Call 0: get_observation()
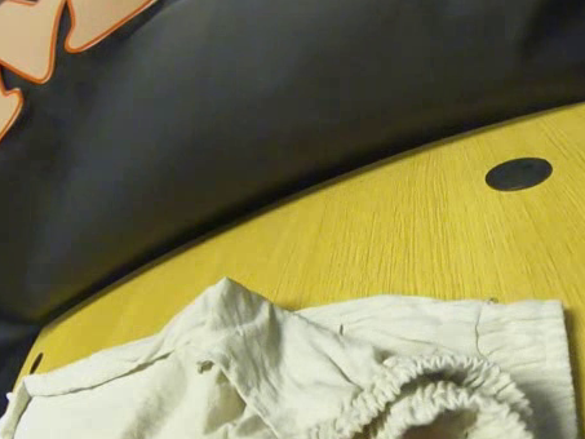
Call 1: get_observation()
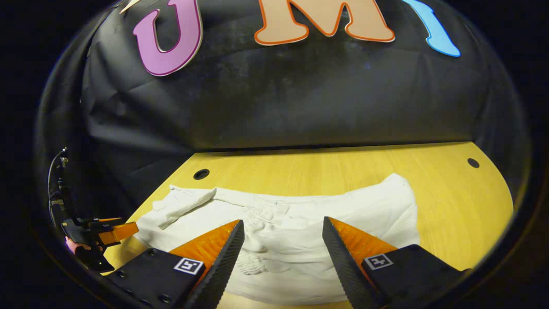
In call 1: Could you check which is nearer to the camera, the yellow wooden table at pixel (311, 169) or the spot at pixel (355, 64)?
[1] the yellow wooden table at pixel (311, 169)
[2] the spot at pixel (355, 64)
[2] the spot at pixel (355, 64)
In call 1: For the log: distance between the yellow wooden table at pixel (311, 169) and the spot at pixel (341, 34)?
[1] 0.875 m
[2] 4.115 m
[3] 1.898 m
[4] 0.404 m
[4] 0.404 m
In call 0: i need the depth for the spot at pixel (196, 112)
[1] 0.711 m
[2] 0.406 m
[2] 0.406 m
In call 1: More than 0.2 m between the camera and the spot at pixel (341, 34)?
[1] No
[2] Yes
[2] Yes
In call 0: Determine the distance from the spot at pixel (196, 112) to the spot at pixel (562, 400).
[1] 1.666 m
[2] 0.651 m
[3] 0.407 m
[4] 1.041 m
[3] 0.407 m
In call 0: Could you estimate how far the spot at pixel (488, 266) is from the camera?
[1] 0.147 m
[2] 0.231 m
[2] 0.231 m
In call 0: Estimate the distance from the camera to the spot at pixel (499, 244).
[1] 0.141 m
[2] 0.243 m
[2] 0.243 m
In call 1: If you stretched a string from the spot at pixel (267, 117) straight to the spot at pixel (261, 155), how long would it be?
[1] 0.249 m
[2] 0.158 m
[2] 0.158 m
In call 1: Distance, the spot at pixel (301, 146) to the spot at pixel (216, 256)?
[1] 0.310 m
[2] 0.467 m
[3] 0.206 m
[2] 0.467 m
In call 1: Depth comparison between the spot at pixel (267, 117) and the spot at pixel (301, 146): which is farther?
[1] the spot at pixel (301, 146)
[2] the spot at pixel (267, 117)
[1] the spot at pixel (301, 146)
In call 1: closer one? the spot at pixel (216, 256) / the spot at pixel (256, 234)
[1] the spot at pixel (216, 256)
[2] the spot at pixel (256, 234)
[1] the spot at pixel (216, 256)
